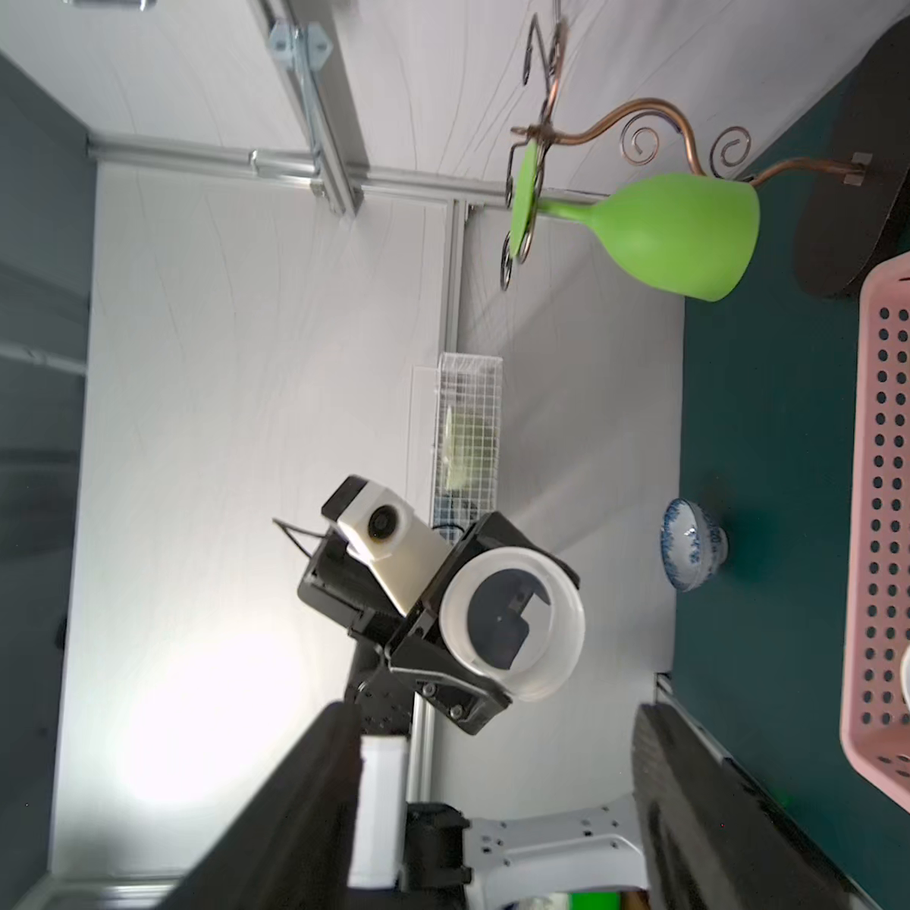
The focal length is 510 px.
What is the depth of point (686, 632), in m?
0.73
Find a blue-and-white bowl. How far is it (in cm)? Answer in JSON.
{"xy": [695, 541], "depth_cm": 64.4}
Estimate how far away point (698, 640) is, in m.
0.70
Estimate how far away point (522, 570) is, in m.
0.26
